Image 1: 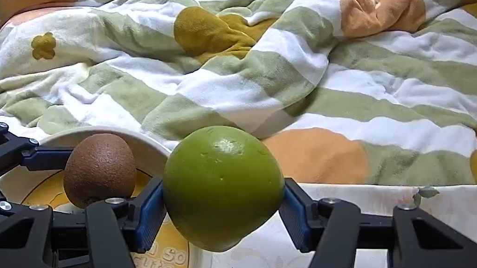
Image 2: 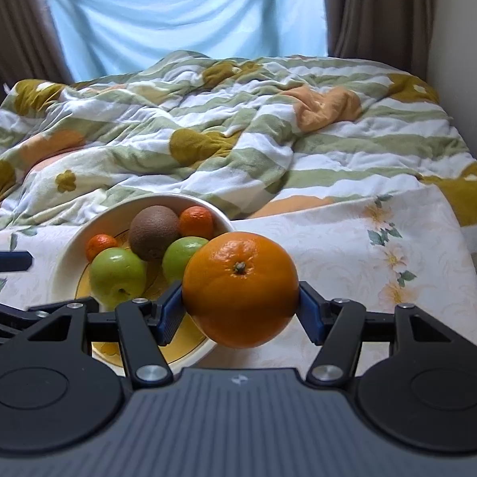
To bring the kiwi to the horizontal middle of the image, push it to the right.
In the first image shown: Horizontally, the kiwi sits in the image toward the left.
